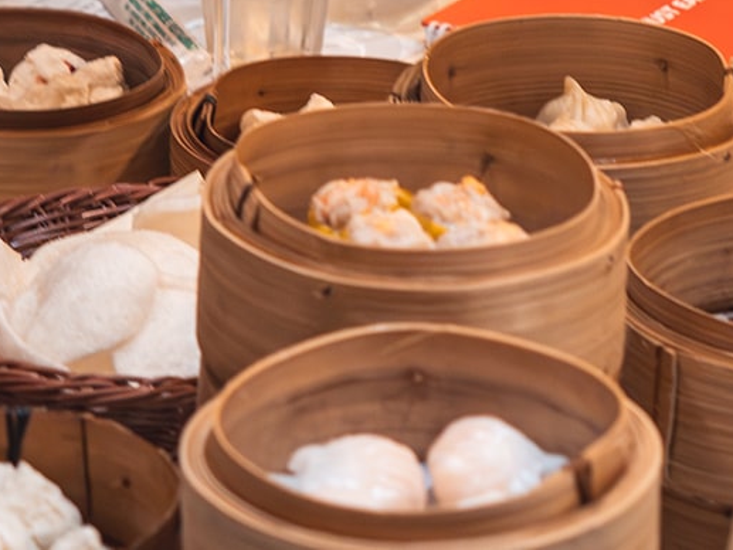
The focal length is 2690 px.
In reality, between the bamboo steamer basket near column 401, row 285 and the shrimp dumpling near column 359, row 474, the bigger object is the bamboo steamer basket.
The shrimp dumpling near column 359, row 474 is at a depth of 96 cm.
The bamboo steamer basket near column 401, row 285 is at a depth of 100 cm.
